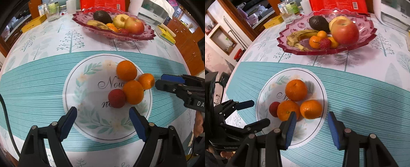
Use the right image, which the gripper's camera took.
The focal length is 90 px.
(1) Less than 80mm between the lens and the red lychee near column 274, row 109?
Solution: nope
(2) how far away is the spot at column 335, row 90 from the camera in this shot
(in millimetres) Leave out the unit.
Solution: 175
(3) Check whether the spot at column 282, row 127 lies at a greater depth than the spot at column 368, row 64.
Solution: nope
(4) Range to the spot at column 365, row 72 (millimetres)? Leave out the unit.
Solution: 169
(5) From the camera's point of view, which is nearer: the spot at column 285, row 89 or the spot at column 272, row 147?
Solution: spot at column 272, row 147
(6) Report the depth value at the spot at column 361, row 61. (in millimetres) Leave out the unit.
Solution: 184
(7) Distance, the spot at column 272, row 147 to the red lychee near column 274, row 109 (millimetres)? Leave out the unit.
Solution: 125
